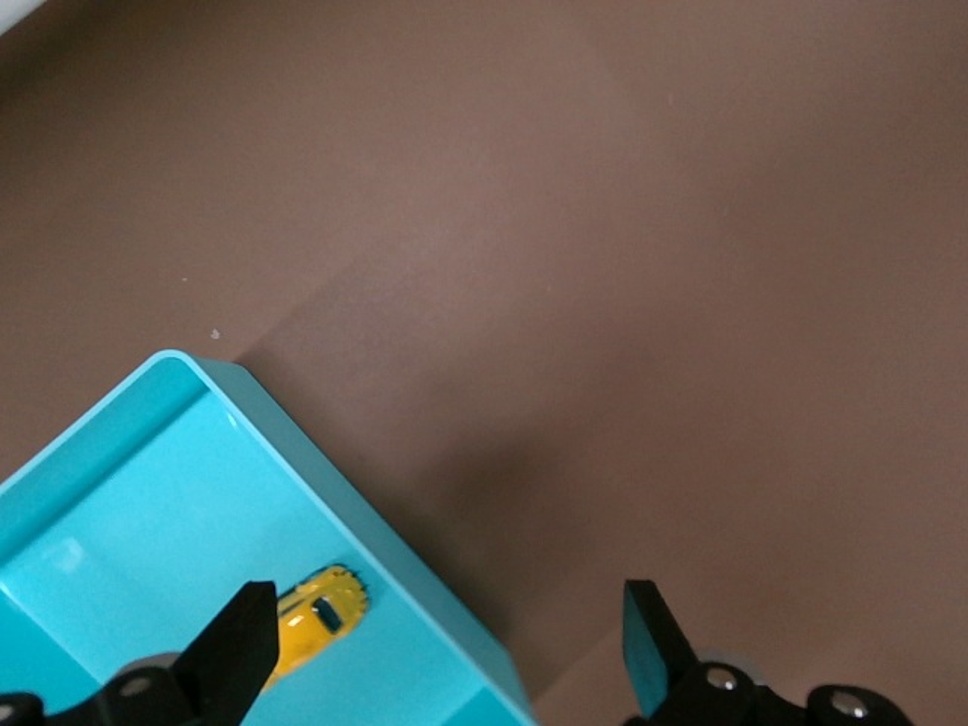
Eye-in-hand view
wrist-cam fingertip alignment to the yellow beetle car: left: 10.0 cm / down: 11.7 cm
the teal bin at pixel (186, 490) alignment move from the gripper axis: left: 19.9 cm / down: 4.3 cm
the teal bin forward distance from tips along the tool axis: 23.6 cm
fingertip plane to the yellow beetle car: 21.7 cm
